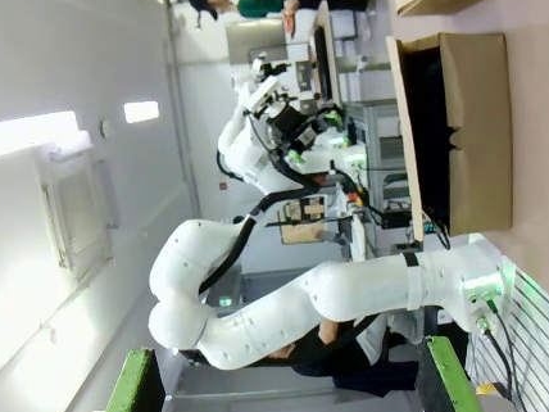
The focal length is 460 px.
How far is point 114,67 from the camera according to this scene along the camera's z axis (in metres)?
3.894

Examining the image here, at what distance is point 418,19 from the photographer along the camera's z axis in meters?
0.792

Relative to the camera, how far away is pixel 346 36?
16.897ft

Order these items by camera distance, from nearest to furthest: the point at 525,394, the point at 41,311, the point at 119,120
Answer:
the point at 525,394 → the point at 41,311 → the point at 119,120

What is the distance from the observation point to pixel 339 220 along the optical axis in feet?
9.967

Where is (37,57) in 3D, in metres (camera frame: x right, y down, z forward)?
(-1.482, -0.963, 2.609)

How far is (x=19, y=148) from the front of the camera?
7.744 feet

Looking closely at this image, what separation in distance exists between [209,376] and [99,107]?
2.835 metres

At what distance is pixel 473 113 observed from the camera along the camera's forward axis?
0.498 metres

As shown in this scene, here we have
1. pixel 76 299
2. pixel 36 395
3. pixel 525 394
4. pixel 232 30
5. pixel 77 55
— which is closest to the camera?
pixel 525 394

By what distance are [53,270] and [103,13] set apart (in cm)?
234.0

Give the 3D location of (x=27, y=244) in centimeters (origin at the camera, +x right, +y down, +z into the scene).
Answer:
(-136.8, 19.9, 235.0)

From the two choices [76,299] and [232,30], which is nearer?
[76,299]

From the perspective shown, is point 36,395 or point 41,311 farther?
point 41,311

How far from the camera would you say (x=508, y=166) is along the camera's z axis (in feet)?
1.696

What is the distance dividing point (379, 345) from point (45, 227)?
7.159ft

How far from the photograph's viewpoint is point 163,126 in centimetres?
526.5

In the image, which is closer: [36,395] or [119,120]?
[36,395]

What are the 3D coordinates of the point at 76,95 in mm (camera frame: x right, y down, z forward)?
(-1427, -817, 3137)

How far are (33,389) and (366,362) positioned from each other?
81.66 inches

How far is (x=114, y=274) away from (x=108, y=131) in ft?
3.819

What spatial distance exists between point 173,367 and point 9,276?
2.666m

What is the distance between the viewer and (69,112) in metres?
3.022
